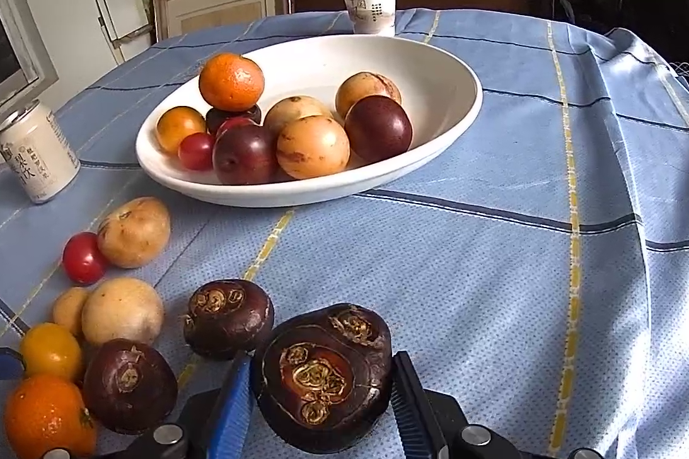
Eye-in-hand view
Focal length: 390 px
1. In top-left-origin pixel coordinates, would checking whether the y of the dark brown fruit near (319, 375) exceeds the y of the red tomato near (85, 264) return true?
Yes
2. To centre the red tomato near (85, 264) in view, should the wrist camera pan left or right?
Left
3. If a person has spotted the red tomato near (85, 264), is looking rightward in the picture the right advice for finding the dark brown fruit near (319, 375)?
Yes
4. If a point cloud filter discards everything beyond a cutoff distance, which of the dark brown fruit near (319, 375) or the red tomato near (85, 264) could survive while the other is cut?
The dark brown fruit
